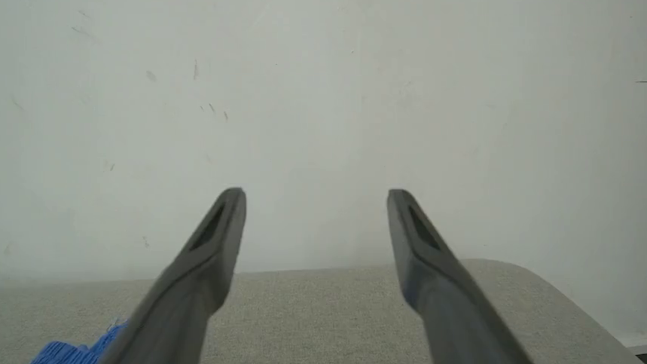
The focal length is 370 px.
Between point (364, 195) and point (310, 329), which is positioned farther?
point (364, 195)

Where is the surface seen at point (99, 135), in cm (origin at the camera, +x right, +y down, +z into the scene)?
(-32.9, -6.8, 53.6)

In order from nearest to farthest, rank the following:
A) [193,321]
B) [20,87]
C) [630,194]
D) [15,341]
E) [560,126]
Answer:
[193,321] < [15,341] < [20,87] < [560,126] < [630,194]

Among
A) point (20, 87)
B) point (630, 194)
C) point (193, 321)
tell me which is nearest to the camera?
point (193, 321)

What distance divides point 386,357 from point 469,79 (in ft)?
1.289

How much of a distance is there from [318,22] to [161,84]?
23.7 centimetres

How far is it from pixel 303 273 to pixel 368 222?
6.47 inches

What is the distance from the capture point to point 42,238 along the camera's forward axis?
1.958 feet

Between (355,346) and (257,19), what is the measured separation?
1.350 feet

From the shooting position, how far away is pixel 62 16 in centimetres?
47.1

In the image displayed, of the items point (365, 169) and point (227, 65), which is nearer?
point (227, 65)

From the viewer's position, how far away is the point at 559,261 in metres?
0.666

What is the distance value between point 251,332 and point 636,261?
0.706 metres

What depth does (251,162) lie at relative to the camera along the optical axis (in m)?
0.566

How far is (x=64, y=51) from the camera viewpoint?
48.8cm

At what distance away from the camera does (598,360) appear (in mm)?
348

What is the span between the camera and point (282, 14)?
1.598 ft

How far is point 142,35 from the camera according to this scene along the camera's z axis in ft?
1.597

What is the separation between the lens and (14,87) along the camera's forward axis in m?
0.502

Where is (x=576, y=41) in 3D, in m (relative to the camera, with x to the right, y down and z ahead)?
(0.367, -0.203, 0.522)

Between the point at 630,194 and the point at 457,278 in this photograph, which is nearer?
the point at 457,278

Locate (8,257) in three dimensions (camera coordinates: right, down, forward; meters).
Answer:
(-0.523, 0.126, 0.607)

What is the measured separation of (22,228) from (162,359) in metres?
0.696
